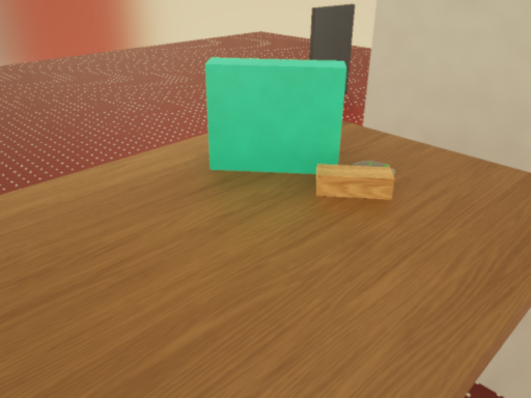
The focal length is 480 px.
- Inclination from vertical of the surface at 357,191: 0°
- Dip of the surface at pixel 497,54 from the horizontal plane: 90°
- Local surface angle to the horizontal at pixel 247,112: 90°
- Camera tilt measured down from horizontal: 27°
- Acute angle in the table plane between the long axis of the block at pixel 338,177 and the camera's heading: 85°
